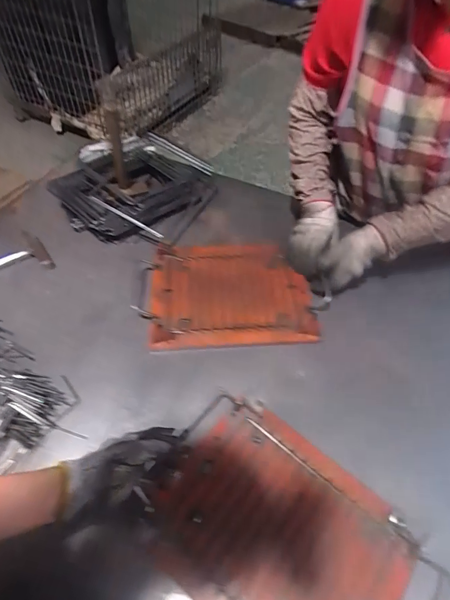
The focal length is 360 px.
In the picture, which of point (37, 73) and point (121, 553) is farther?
point (37, 73)

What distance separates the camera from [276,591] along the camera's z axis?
1.408 feet

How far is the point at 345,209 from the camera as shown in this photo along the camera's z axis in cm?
82.8

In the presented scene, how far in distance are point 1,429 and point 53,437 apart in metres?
0.070

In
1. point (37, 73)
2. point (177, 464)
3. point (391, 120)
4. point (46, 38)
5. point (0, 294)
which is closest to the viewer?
point (177, 464)

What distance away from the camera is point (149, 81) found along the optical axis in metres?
2.328

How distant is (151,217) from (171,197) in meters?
0.066

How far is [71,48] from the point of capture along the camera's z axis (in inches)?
72.21

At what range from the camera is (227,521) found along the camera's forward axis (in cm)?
46.6

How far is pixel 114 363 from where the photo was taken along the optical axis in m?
0.617

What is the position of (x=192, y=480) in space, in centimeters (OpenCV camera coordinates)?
(-4.4, 24.6, 49.3)

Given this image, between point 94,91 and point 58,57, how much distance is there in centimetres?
22.9

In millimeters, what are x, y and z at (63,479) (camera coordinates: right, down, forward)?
(-169, 188, 379)

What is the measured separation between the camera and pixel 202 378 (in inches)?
23.29

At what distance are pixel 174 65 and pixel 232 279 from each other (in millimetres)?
2168

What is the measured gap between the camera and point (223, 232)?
2.898 feet

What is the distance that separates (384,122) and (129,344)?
0.565 meters

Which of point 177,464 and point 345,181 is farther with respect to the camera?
point 345,181

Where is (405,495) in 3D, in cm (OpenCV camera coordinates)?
(25.7, 27.8, 51.5)

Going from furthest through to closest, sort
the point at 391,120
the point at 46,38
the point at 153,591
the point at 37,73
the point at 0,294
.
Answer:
1. the point at 37,73
2. the point at 46,38
3. the point at 0,294
4. the point at 391,120
5. the point at 153,591

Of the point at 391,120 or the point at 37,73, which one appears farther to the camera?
the point at 37,73

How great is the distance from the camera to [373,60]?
58.0cm

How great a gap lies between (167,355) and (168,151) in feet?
1.771
